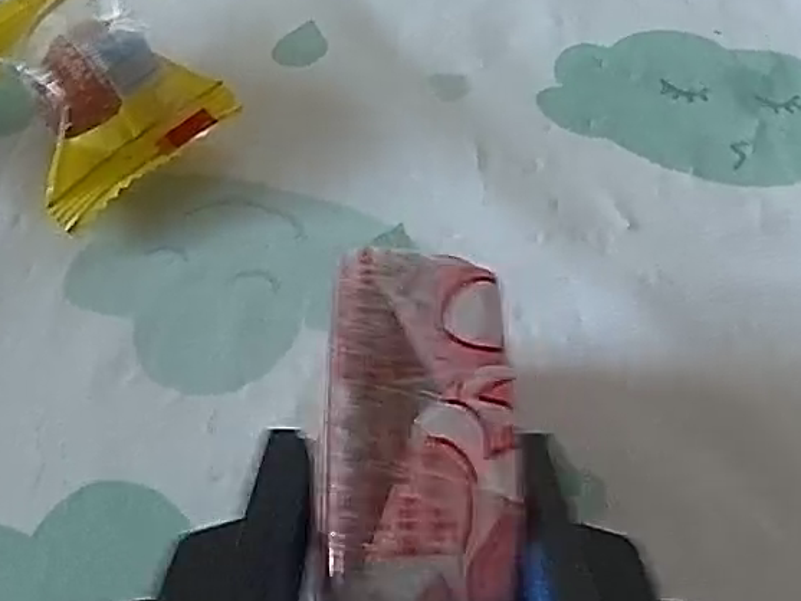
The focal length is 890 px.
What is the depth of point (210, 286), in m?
0.153
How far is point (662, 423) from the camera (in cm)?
13.4
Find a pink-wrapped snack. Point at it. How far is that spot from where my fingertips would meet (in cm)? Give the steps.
Where the fingertips would meet: pixel (407, 473), depth ~ 12.9 cm
Pink-wrapped snack: pixel (416, 463), depth ~ 10.0 cm
Forward = object depth - fingertip depth = 10.0 - 12.9 = -2.9 cm
Right of the fingertips ~ 0.1 cm
Down from the fingertips ~ -0.9 cm
Straight-line distance = sqrt(forward**2 + right**2 + down**2) = sqrt((-2.9)**2 + 0.1**2 + (-0.9)**2) = 3.0 cm
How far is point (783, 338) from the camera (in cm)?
14.2
